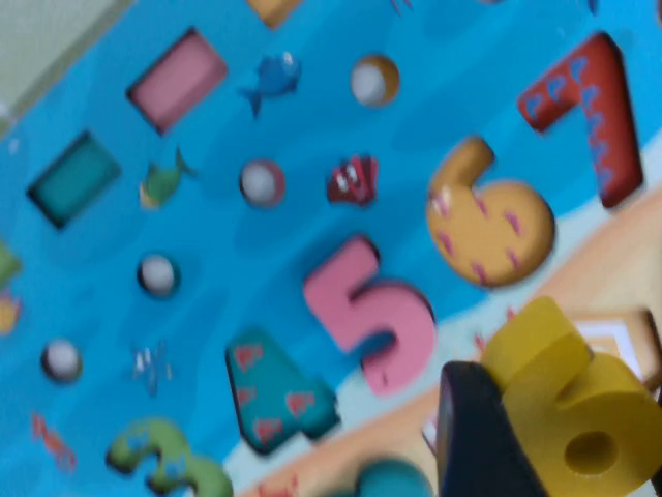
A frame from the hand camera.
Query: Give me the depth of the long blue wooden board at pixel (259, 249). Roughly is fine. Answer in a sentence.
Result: From the lens, the long blue wooden board at pixel (259, 249) is about 0.17 meters away.
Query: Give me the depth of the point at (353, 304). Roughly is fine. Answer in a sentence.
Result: From the lens, the point at (353, 304) is about 0.17 meters away.
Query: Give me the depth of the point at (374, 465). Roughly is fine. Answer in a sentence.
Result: From the lens, the point at (374, 465) is about 0.19 meters away.
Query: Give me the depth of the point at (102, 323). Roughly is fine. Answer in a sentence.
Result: From the lens, the point at (102, 323) is about 0.18 meters away.
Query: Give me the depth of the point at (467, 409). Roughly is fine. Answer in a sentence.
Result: From the lens, the point at (467, 409) is about 0.09 meters away.
